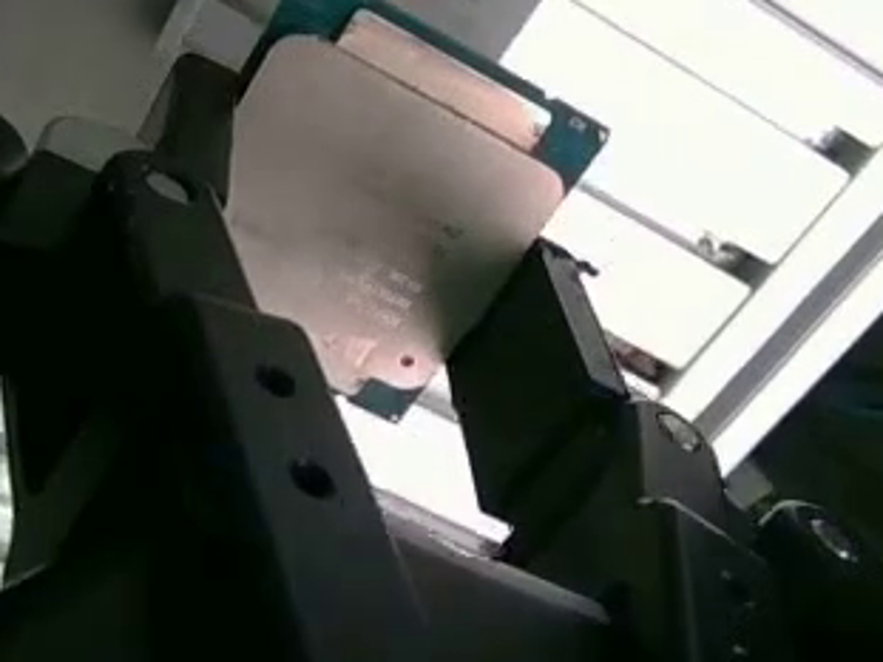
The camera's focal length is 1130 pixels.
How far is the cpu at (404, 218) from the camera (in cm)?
14.9
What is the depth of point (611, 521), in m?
0.107
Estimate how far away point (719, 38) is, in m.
0.277
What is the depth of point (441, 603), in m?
0.084
